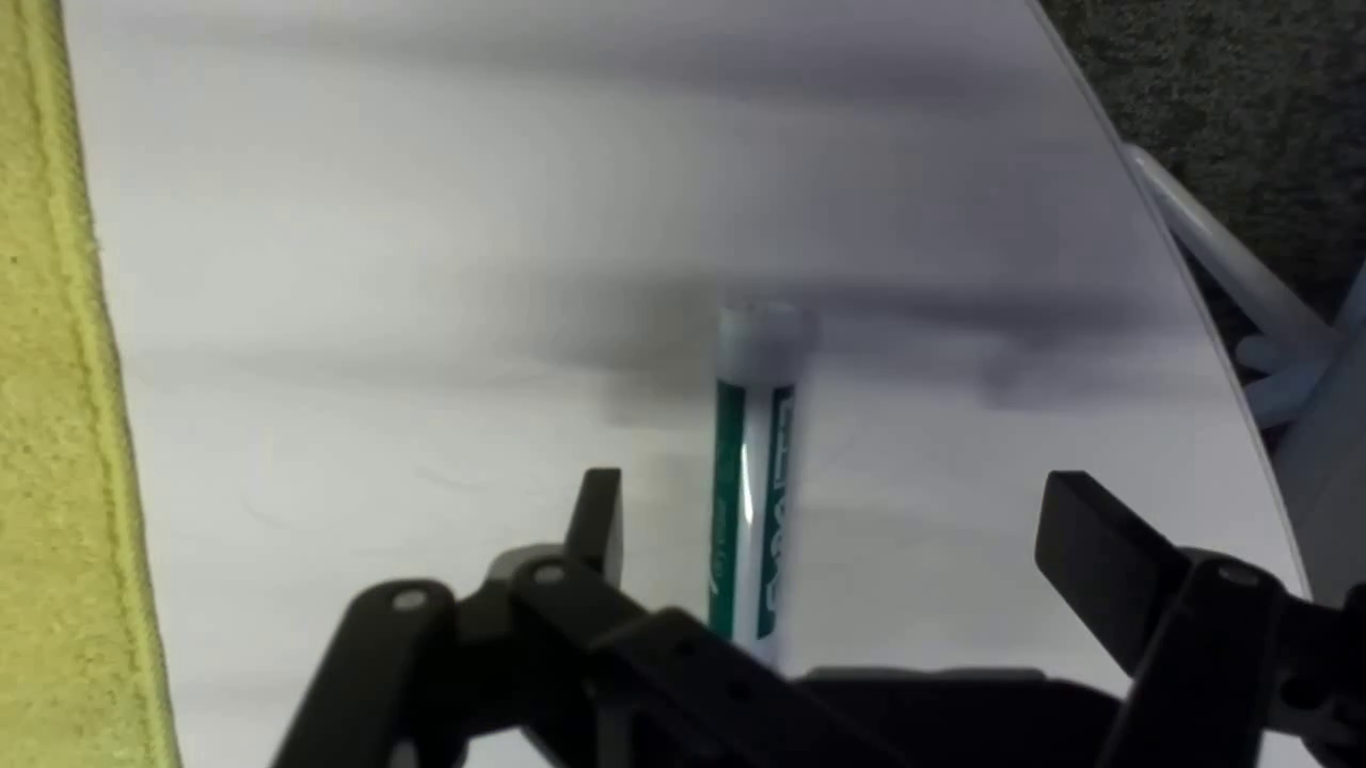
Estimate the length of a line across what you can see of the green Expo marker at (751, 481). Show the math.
Physical size ≈ 2.0 cm
Edge pixels: (714, 478), (789, 485)
Size in the image = sqrt((789 - 714)^2 + (485 - 478)^2) = 75 px
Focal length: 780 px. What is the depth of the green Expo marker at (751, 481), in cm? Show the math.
Depth = focal length * physical size / size in the image = 780 * 2.0 / 75 = 20.8 cm
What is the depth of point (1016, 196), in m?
0.184
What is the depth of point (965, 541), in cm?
21.3
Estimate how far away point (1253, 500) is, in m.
0.216
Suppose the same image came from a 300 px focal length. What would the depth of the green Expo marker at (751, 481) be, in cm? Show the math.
Depth = focal length * physical size / size in the image = 300 * 2.0 / 75 = 8.0 cm
